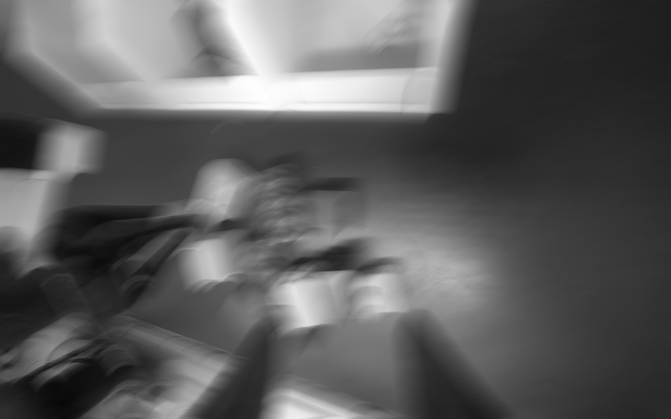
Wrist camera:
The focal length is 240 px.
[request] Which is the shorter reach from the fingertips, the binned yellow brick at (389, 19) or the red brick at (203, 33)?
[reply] binned yellow brick
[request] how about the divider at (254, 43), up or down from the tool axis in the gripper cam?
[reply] up
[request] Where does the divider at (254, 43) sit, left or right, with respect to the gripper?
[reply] left
